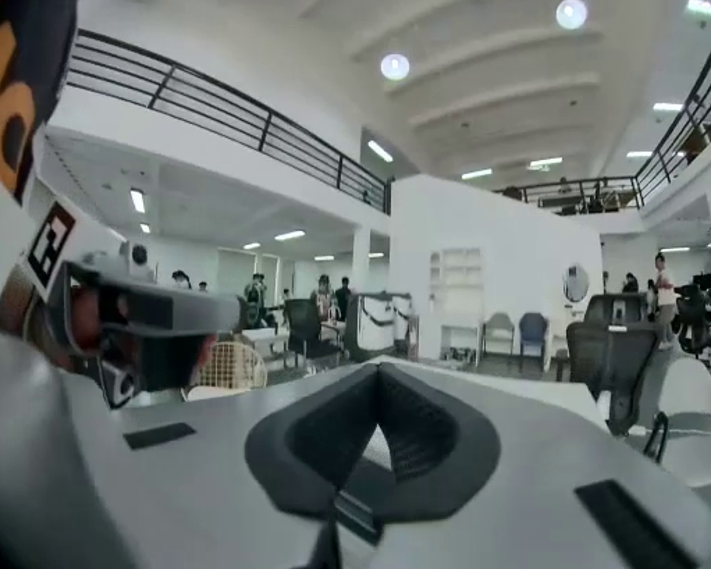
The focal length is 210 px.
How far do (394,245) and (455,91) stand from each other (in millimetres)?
3828

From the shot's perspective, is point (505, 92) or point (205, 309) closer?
point (205, 309)

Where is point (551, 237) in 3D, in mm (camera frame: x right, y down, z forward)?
(3024, -662, 2366)

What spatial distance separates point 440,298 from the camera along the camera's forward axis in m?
3.426

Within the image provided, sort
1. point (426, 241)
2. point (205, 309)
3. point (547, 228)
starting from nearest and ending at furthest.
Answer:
1. point (205, 309)
2. point (547, 228)
3. point (426, 241)

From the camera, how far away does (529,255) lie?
258.2cm

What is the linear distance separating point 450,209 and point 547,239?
5.733 feet

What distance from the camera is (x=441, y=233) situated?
136.21 inches

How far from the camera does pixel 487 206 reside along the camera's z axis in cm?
298.0

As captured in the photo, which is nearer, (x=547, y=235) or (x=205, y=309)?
(x=205, y=309)

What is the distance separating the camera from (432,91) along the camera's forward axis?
130.07 inches

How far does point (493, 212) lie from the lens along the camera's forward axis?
2920 mm

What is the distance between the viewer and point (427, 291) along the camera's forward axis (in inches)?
139.52

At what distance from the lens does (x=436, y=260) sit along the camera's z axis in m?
3.503

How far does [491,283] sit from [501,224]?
3.275 feet

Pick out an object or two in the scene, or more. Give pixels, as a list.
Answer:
- short dark bar (358, 521)

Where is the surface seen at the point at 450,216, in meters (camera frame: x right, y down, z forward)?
(1.692, -1.214, 3.381)

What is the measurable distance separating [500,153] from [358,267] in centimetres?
547.3
